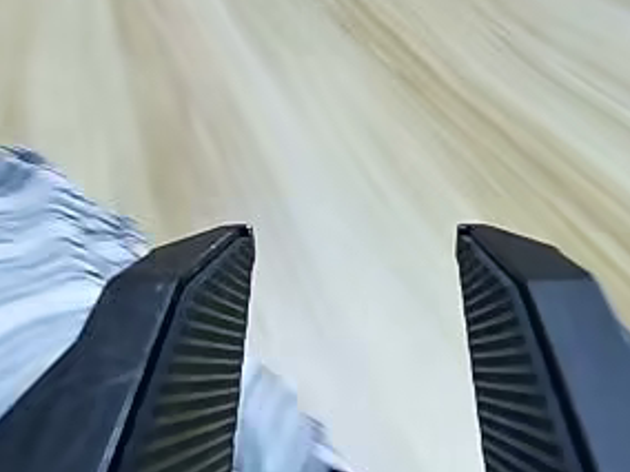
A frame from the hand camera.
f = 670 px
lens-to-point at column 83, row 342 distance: 70 mm
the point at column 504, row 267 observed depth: 78 mm
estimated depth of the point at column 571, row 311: 69 mm
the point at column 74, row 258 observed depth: 258 mm
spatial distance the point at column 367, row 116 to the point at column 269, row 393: 233 mm
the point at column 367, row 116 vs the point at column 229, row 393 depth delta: 333 mm
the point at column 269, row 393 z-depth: 229 mm
